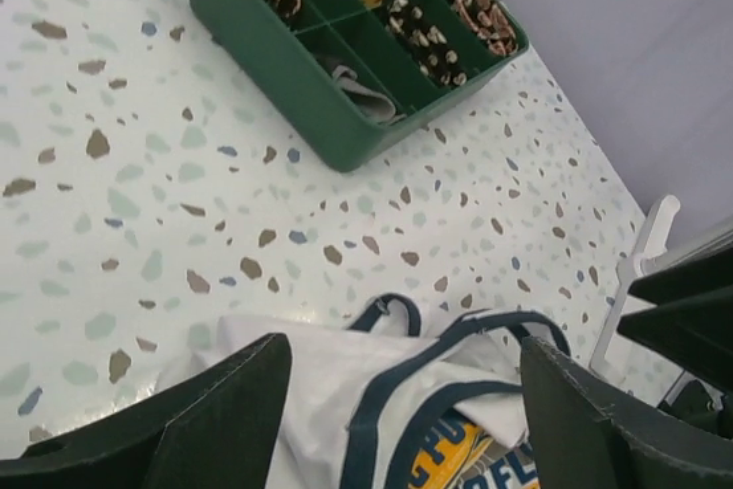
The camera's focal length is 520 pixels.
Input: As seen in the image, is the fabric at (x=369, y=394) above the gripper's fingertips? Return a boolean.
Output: False.
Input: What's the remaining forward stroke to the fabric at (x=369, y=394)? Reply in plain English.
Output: The approach depth from the fingertips to the fabric at (x=369, y=394) is about 2.6 inches.
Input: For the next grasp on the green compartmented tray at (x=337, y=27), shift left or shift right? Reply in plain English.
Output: Relative to the gripper, the green compartmented tray at (x=337, y=27) is on the left.
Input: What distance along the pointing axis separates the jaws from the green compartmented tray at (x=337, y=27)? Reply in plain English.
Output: Along where the gripper points, the separation between its tips and the green compartmented tray at (x=337, y=27) is 15.6 inches.
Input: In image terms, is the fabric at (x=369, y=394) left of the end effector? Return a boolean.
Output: true
